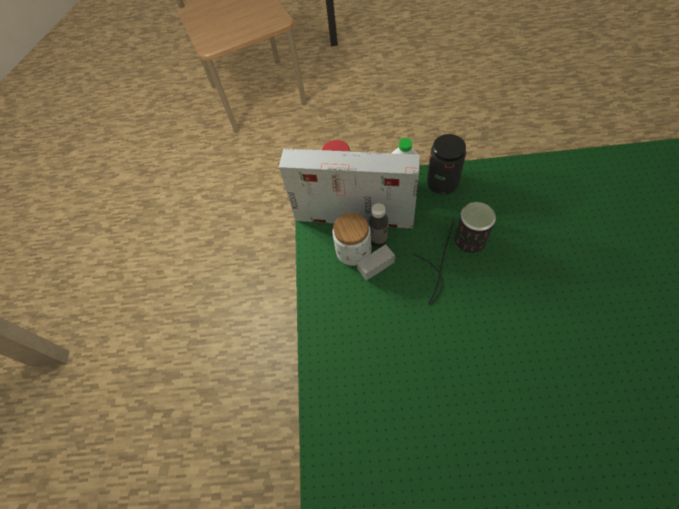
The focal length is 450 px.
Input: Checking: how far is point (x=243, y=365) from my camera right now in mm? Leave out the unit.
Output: 1718
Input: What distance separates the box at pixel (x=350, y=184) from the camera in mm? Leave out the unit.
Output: 985
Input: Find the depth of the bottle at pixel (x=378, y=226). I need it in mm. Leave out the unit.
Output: 1010
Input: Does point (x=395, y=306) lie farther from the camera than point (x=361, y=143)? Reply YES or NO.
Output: NO.
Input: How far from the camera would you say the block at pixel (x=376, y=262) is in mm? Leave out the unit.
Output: 1029
